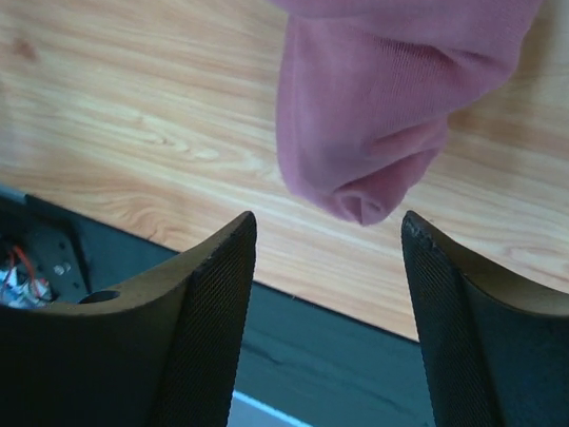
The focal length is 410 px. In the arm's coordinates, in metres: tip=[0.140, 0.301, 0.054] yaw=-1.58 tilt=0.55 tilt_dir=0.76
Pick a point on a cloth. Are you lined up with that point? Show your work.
Cloth: at (396, 53)
Where the gripper would land: (365, 180)
Offset right in the image ≈ 0.020 m
Offset up in the image ≈ 0.064 m
Image right, in the arm's axes = (cos(yaw), sin(yaw)) = (cos(-1.58), sin(-1.58)) = (-0.009, -1.000)
Image up, in the arm's axes = (-sin(yaw), cos(yaw)) = (1.000, -0.009)
Move = offset right * image right + offset up * image up = 0.020 * (-0.009, -1.000) + 0.064 * (1.000, -0.009) = (0.064, -0.021) m
Target = tip + move = (0.140, 0.301) + (0.064, -0.021) = (0.204, 0.280) m
Length of the move = sqrt(0.064^2 + (-0.021)^2) = 0.067 m
Lined up (within 0.02 m)? 0.067 >= 0.02, so no
